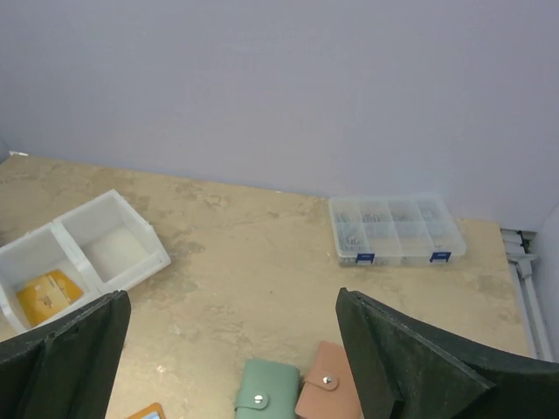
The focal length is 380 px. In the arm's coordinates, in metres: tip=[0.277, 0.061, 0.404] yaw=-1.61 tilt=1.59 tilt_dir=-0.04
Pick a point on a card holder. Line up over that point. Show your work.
Card holder: pixel (268, 390)
Where the gripper would land: below the picture
Gap right in the picture ≈ 0.007 m
Gap up in the picture ≈ 0.124 m
Picture right, in the arm's axes = (cos(yaw), sin(yaw)) = (cos(-1.61), sin(-1.61)) = (-0.039, -0.999)
Picture up, in the arm's axes = (-sin(yaw), cos(yaw)) = (0.999, -0.039)
Move = gap right × picture right + gap up × picture up = 0.007 × (-0.039, -0.999) + 0.124 × (0.999, -0.039) = (0.124, -0.012) m
Target = tip + move = (0.277, 0.061) + (0.124, -0.012) = (0.401, 0.049) m
Distance to move = √(0.124² + (-0.012)²) = 0.125 m
Lined up before the move (within 0.02 m)? 0.125 ≥ 0.02, so no
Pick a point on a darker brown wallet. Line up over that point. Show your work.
Darker brown wallet: pixel (327, 401)
Where the gripper would land: below the picture
Gap right in the picture ≈ 0.079 m
Gap up in the picture ≈ 0.109 m
Picture right, in the arm's axes = (cos(yaw), sin(yaw)) = (cos(-1.61), sin(-1.61)) = (-0.039, -0.999)
Picture up, in the arm's axes = (-sin(yaw), cos(yaw)) = (0.999, -0.039)
Move = gap right × picture right + gap up × picture up = 0.079 × (-0.039, -0.999) + 0.109 × (0.999, -0.039) = (0.106, -0.083) m
Target = tip + move = (0.277, 0.061) + (0.106, -0.083) = (0.383, -0.022) m
Distance to move = √(0.106² + (-0.083)²) = 0.135 m
Lined up before the move (within 0.02 m)? 0.135 ≥ 0.02, so no
